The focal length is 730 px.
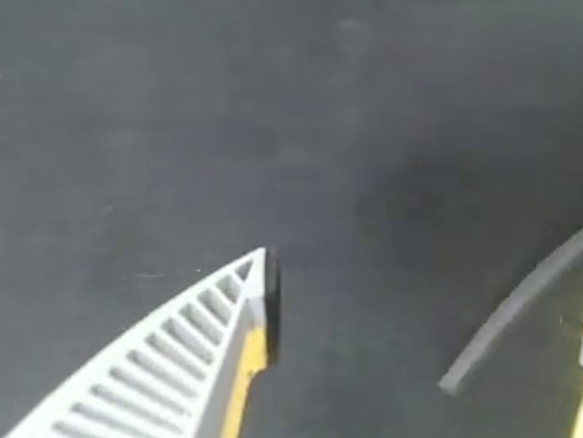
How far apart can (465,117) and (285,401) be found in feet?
0.267

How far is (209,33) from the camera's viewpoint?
0.170 metres

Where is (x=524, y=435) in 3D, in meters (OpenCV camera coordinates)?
(0.057, 0.053, 0.185)

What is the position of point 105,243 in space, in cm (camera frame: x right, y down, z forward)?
(-4.4, 0.6, 17.5)

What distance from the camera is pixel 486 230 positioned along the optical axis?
17.8cm

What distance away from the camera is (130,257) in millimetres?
176

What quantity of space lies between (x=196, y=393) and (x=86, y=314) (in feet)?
0.288

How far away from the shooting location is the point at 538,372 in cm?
18.3

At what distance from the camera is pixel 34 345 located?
17.7 cm

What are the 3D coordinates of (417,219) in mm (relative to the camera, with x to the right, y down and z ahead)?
(30, 0, 177)

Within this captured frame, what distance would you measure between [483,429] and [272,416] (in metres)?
0.052

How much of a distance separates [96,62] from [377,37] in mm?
66

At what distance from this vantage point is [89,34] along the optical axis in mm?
169

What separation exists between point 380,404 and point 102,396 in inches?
3.93

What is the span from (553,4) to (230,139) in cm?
8.4

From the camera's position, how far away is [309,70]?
172mm

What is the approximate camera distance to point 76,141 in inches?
6.75

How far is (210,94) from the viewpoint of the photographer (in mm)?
171
